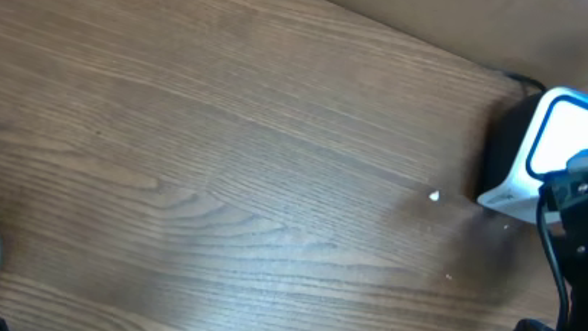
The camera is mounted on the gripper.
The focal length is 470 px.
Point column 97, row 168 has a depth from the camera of 16.7in.
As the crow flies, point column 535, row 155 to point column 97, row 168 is 16.5in.
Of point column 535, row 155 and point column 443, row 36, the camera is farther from point column 443, row 36.
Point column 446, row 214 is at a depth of 20.3in.
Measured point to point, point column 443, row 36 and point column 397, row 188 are 7.2in apart.
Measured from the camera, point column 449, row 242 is 20.1in away.
